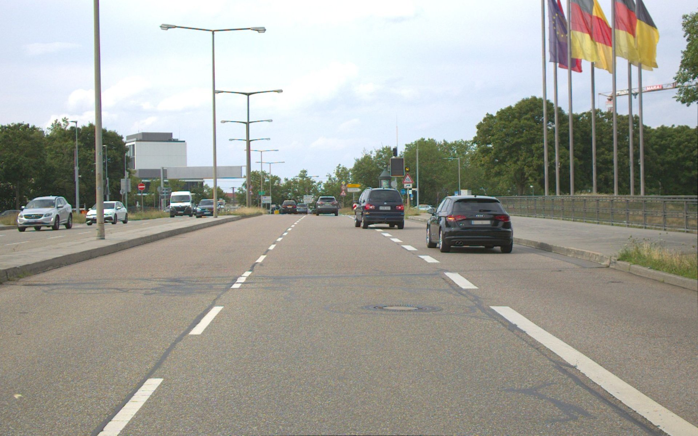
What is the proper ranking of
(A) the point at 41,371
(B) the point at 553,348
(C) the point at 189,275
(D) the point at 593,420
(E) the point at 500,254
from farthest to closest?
(E) the point at 500,254
(C) the point at 189,275
(B) the point at 553,348
(A) the point at 41,371
(D) the point at 593,420

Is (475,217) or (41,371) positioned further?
(475,217)

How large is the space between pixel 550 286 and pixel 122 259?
9393 mm

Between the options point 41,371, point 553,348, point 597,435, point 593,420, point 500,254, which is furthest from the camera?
point 500,254

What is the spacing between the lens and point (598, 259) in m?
26.0

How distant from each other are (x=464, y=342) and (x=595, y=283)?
823cm

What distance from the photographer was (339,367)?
10.6m

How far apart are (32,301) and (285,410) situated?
333 inches

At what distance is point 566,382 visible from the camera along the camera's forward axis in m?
10.0

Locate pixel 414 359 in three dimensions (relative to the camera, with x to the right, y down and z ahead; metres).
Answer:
(0.61, 1.29, 11.07)

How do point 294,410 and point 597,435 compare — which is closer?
point 597,435

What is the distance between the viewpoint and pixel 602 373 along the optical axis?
34.3 ft

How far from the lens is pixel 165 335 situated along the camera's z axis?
12.8m

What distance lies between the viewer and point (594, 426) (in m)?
8.16

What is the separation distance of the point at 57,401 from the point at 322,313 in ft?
20.8

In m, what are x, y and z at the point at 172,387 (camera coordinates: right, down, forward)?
(-1.33, 1.33, 9.55)

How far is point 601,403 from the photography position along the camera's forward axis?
354 inches

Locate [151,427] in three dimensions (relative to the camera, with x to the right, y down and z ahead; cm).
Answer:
(-125, 136, 800)

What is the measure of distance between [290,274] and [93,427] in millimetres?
13369

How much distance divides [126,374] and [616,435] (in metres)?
4.18

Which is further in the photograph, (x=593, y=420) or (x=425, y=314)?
(x=425, y=314)

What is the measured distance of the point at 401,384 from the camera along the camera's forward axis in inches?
384

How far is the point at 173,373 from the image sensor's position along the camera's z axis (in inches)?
402
